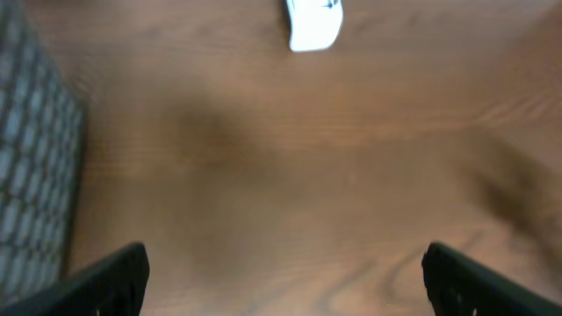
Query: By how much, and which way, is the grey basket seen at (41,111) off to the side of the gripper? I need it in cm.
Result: 22.8 centimeters left or so.
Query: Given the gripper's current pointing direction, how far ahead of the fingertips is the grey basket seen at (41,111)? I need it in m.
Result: About 0.188 meters.
